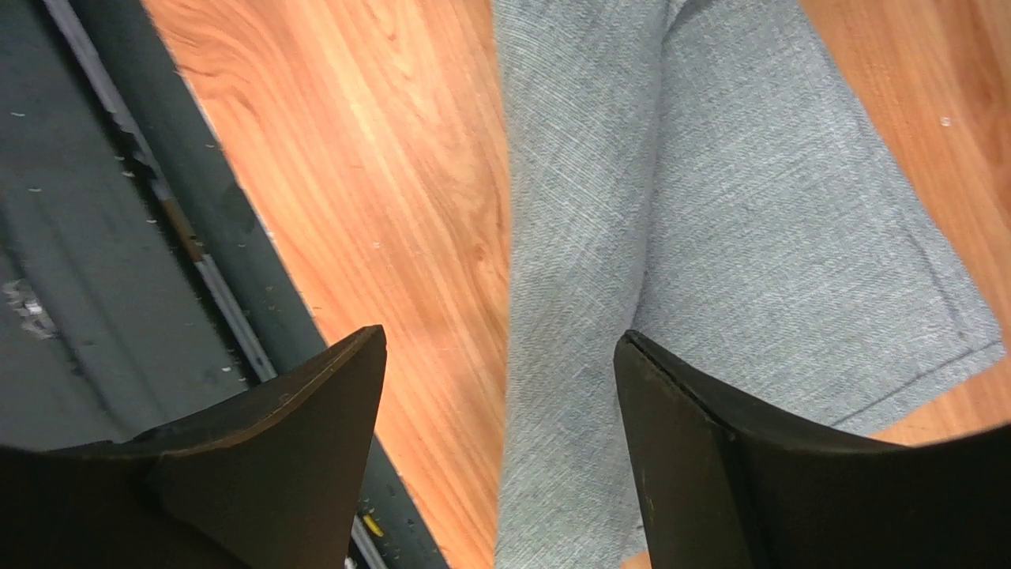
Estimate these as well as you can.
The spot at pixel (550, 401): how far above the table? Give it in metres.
0.036
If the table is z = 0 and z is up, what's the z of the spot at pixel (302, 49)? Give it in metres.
0.000
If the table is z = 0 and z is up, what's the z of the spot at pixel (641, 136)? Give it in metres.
0.028
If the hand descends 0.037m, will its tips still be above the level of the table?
Yes
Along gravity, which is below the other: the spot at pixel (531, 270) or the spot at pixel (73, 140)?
spot at pixel (73, 140)
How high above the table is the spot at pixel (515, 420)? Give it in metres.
0.033
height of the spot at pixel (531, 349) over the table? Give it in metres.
0.034
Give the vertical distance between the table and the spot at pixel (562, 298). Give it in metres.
0.035
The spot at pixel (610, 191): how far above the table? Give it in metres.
0.033
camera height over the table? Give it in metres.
0.201
